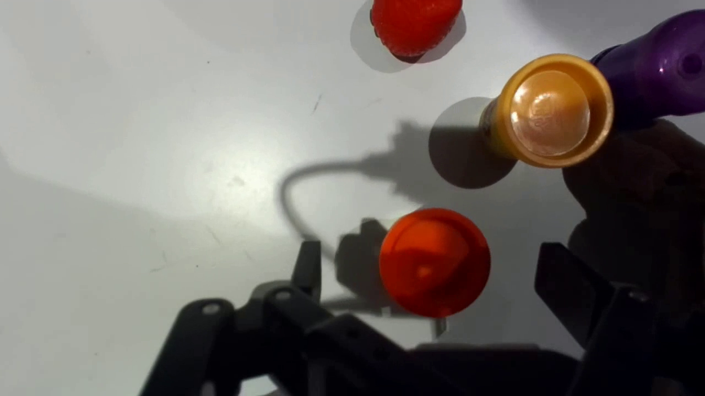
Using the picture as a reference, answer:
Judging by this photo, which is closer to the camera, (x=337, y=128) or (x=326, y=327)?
(x=326, y=327)

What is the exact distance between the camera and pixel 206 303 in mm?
107

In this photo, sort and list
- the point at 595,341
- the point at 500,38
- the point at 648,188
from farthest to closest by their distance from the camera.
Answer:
the point at 500,38 → the point at 648,188 → the point at 595,341

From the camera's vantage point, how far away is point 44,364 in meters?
0.248

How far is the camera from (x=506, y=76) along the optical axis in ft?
0.775

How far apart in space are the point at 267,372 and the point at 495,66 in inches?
8.08

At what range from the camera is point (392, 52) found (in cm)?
22.3

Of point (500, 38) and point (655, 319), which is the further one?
point (500, 38)

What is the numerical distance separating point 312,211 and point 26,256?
17.5cm

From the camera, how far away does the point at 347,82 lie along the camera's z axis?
0.237 m

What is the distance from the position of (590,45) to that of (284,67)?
178 millimetres

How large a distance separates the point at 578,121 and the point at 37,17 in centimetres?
30.1

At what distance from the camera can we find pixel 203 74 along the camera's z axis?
9.36 inches

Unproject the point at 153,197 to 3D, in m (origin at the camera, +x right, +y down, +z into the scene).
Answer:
(-0.120, -0.002, 0.242)

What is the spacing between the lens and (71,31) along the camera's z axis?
0.780 ft

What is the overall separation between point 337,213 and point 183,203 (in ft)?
0.304

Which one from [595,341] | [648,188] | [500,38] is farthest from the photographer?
[500,38]

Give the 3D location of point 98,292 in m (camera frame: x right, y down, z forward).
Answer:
(-0.155, 0.056, 0.245)

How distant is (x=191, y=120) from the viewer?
23.9 cm

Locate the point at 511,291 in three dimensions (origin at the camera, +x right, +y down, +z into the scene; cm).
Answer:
(9.5, 5.5, 24.5)

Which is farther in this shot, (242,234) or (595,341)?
(242,234)

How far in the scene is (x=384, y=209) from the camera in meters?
0.242

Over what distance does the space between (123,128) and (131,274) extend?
0.087 meters
